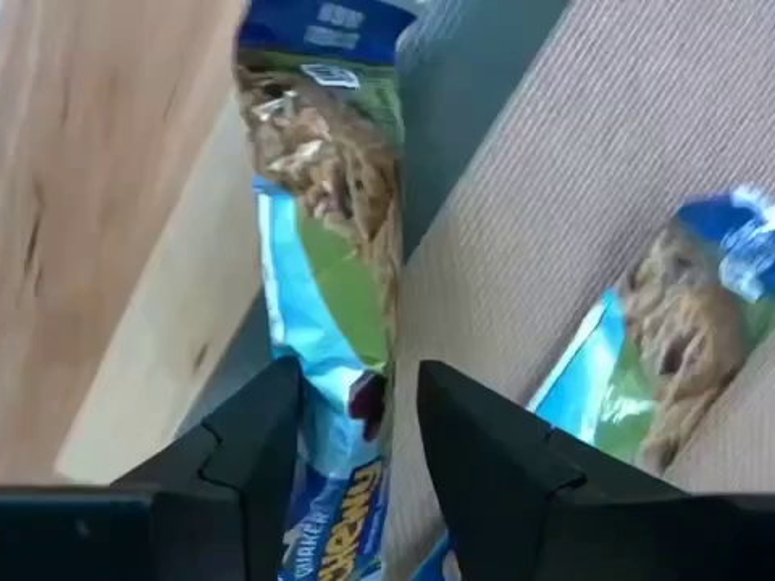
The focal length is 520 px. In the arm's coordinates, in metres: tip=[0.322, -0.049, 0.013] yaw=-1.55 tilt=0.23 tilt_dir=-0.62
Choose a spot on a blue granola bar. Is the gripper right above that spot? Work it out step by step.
Blue granola bar: at (325, 291)
Spot straight below the gripper: (368, 386)
Error right in the image ~ -0.012 m
Error up in the image ~ 0.022 m
Image right, in the arm's axes = (cos(yaw), sin(yaw)) = (cos(-1.55), sin(-1.55)) = (0.021, -1.000)
Image up, in the arm's axes = (-sin(yaw), cos(yaw)) = (1.000, 0.021)
Move = error right * image right + error up * image up = -0.012 * (0.021, -1.000) + 0.022 * (1.000, 0.021) = (0.022, 0.012) m
Goal = tip + move = (0.322, -0.049) + (0.022, 0.012) = (0.344, -0.037) m
Length of the move = sqrt(0.022**2 + 0.012**2) = 0.025 m
Lined up (within 0.02 m)? 0.025 >= 0.02, so no
